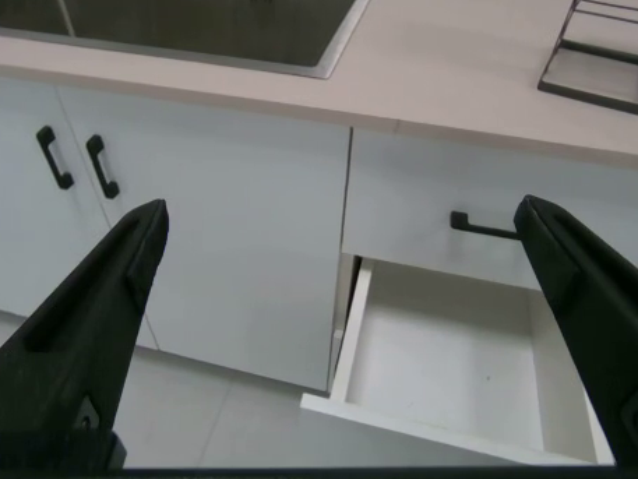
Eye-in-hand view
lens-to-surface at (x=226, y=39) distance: 956 millimetres
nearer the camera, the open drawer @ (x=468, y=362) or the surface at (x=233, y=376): the open drawer @ (x=468, y=362)
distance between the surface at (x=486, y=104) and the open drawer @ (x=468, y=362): 425 millimetres
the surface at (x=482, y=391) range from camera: 723 millimetres
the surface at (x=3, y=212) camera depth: 807 millimetres
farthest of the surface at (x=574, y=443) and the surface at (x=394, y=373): the surface at (x=394, y=373)
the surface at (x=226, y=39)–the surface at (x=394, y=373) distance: 739 millimetres
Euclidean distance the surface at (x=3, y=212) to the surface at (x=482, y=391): 874 millimetres
